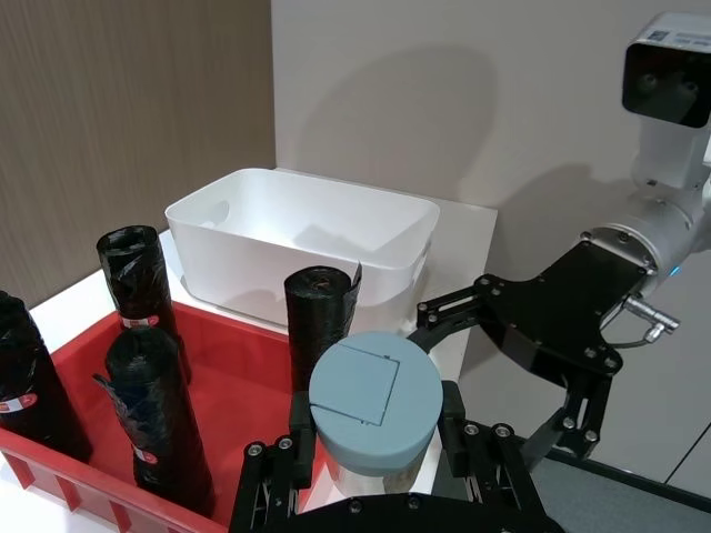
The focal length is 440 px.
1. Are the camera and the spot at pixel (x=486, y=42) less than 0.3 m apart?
no
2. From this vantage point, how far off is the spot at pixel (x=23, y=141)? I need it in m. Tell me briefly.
Around 0.476 m.
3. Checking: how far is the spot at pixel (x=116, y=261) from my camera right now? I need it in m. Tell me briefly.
Around 0.333 m.
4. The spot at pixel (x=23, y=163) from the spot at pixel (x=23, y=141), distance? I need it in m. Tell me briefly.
0.024 m or so.
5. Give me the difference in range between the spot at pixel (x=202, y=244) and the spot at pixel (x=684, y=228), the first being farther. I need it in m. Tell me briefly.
Roughly 0.217 m farther from the camera.
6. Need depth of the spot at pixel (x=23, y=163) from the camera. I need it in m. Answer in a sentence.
It's about 0.481 m away.
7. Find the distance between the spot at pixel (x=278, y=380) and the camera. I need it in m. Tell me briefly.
About 0.420 m.
